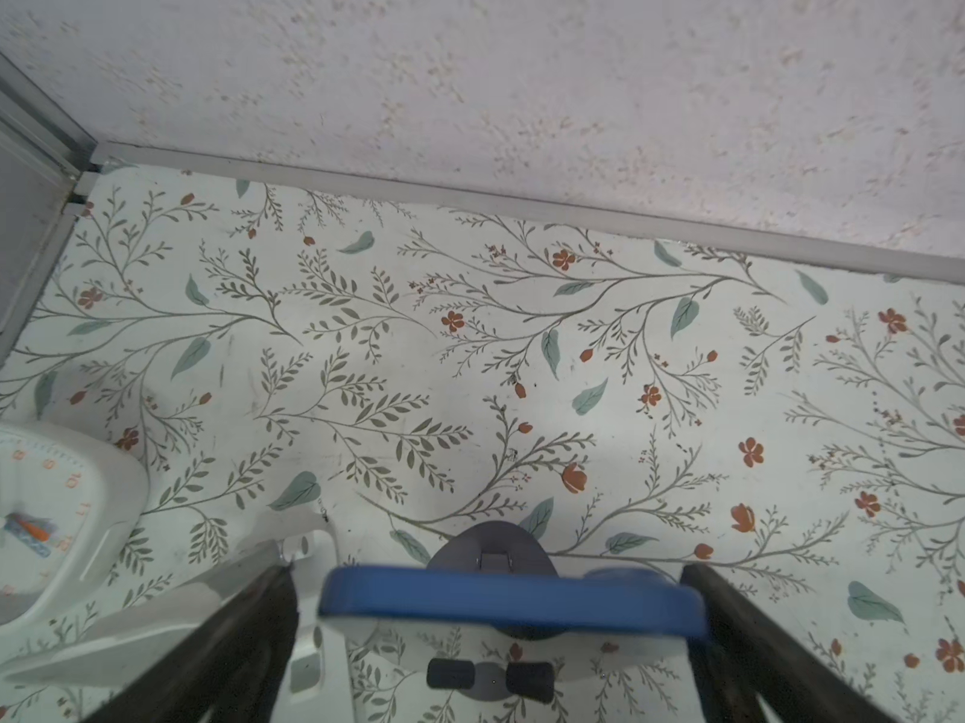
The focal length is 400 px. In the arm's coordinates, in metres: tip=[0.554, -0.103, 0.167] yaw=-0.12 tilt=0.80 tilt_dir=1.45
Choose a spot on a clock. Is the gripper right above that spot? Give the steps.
Clock: at (46, 490)
Spot straight below the gripper: (499, 586)
Error right in the image ≈ -0.248 m
Error up in the image ≈ 0.027 m
Image right, in the arm's axes = (cos(yaw), sin(yaw)) = (cos(-0.12), sin(-0.12)) = (0.993, -0.120)
Image up, in the arm's axes = (-sin(yaw), cos(yaw)) = (0.120, 0.993)
Move = error right * image right + error up * image up = -0.248 * (0.993, -0.120) + 0.027 * (0.120, 0.993) = (-0.243, 0.057) m
Target = tip + move = (0.554, -0.103) + (-0.243, 0.057) = (0.311, -0.046) m
Length of the move = sqrt((-0.243)^2 + 0.057^2) = 0.250 m
Lined up (within 0.02 m)? 0.250 >= 0.02, so no
